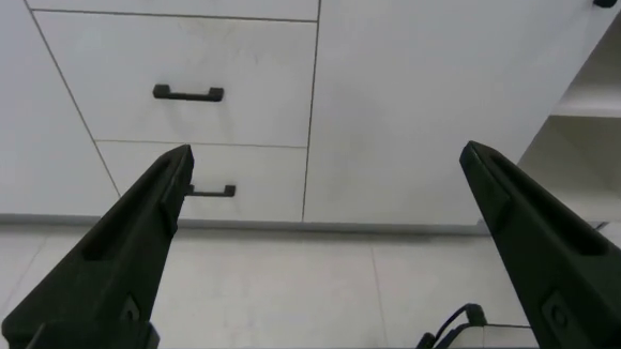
Give the pixel coordinates of any drawers.

(x=187, y=93)

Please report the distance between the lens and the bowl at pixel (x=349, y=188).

I can't see the bowl here.

